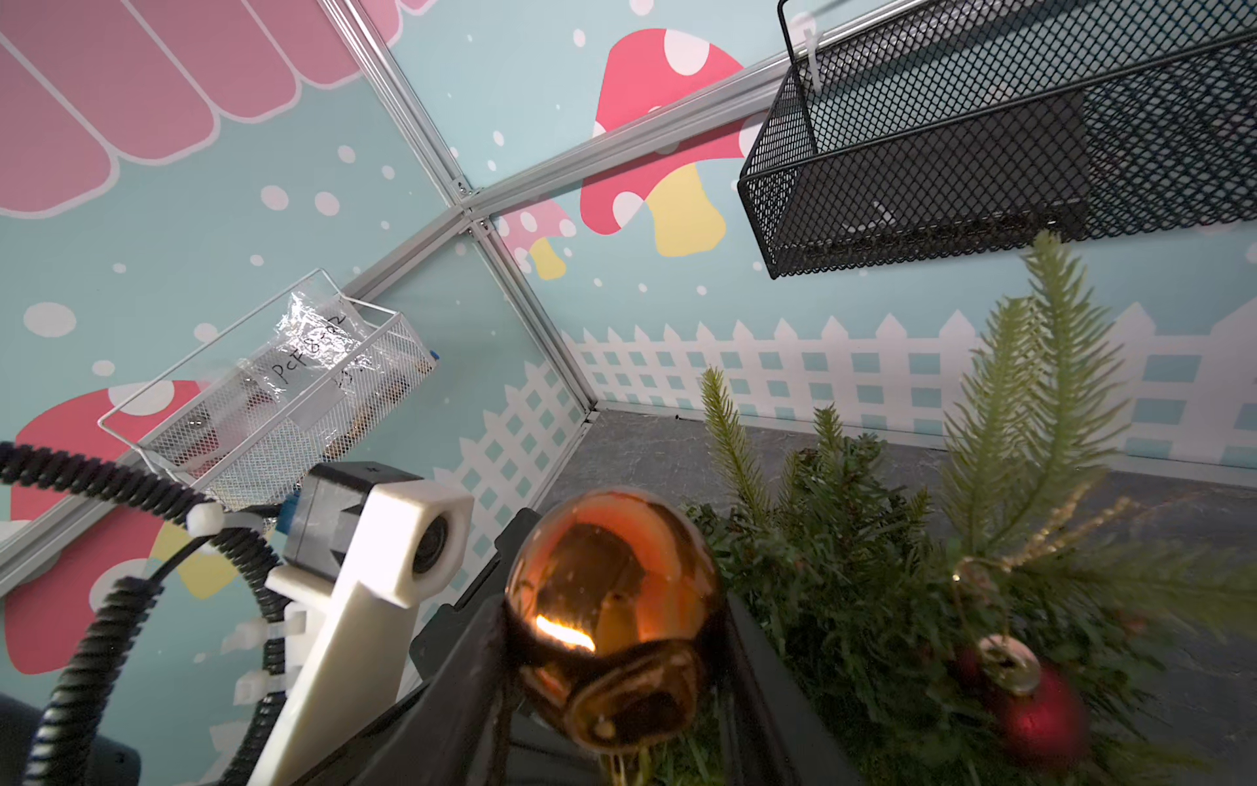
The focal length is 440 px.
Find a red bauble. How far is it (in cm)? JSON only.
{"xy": [1045, 724], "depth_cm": 10.8}
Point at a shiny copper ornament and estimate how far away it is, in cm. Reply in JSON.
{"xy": [613, 587], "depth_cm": 7.8}
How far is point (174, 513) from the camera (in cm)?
14.2
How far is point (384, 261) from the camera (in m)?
0.637
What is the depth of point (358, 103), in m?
0.625
